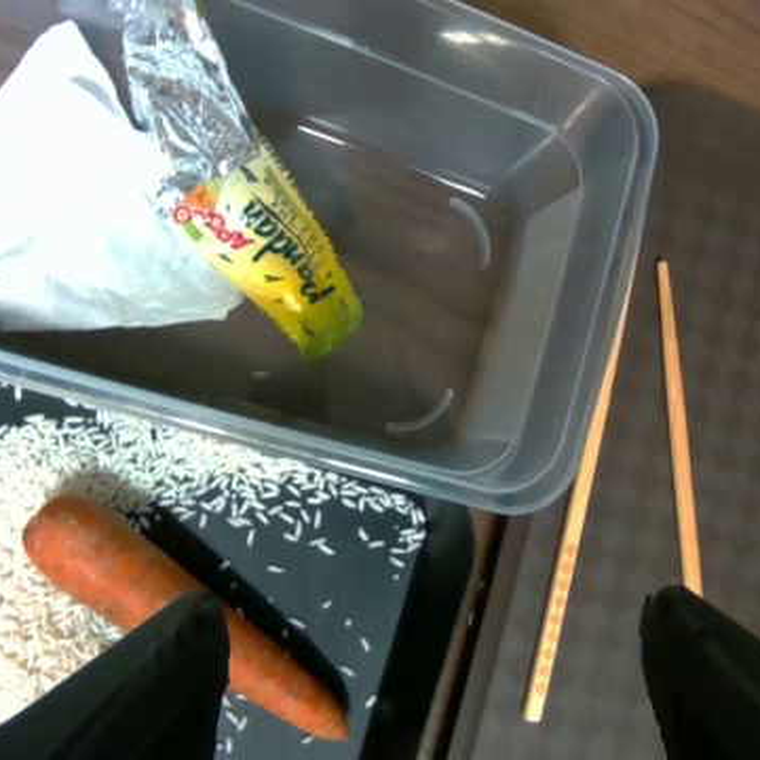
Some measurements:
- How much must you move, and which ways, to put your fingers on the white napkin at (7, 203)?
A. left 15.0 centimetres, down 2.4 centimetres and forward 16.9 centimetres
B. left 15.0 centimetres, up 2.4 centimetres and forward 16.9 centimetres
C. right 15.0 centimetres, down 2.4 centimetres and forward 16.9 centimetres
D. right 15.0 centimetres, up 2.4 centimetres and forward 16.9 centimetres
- B
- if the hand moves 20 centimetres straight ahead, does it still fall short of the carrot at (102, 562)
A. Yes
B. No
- B
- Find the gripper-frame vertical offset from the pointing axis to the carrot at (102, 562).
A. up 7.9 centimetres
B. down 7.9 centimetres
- B
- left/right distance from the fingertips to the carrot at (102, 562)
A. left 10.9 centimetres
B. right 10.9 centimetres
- A
